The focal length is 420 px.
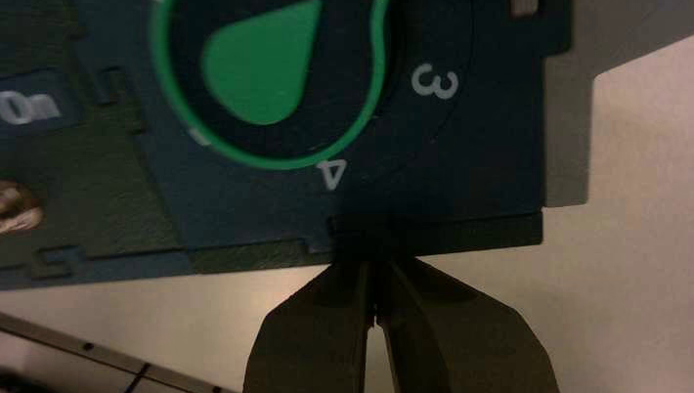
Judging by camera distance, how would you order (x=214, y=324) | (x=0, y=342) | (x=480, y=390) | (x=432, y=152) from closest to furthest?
(x=480, y=390) → (x=432, y=152) → (x=214, y=324) → (x=0, y=342)

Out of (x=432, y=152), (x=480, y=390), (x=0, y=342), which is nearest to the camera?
(x=480, y=390)

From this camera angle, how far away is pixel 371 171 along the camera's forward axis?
10.1cm

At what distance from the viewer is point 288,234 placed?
11.4cm

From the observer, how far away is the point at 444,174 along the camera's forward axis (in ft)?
0.33

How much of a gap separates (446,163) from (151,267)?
3.65 inches

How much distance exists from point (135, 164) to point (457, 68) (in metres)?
0.08

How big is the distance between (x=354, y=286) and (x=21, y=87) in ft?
0.32

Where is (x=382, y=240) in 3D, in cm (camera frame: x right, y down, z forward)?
(1.0, 1.2, 11.1)

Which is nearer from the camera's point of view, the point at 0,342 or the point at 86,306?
the point at 86,306

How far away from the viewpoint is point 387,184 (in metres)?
0.10

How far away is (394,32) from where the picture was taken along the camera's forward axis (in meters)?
0.09

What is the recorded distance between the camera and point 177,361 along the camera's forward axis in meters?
0.30

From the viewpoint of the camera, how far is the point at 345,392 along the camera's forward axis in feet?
0.23

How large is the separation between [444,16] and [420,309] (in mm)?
59

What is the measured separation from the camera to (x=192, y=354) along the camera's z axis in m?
0.29

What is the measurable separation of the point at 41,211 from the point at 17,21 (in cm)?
5.4

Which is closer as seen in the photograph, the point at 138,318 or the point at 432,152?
the point at 432,152

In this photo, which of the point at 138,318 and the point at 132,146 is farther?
the point at 138,318

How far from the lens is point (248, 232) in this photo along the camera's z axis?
11.6 centimetres

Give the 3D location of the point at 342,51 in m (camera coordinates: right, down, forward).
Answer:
(-0.001, -0.031, 0.087)

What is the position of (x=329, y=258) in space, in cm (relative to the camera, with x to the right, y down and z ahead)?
(-0.5, 1.7, 11.7)
